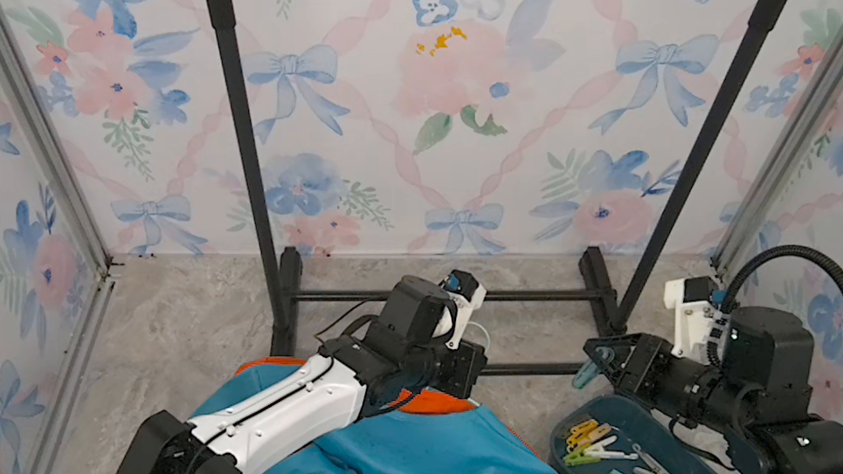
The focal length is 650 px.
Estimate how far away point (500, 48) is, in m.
0.961
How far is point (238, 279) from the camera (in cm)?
120.6
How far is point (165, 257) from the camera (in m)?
1.248
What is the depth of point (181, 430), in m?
0.511
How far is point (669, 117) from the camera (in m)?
1.046
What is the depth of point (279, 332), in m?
1.085
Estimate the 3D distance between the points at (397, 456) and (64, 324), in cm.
69.3
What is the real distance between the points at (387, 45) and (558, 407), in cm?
61.2
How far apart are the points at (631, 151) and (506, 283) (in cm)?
30.6
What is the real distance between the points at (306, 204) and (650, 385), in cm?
71.5
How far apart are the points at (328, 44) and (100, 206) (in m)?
0.521
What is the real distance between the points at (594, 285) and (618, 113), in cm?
29.3
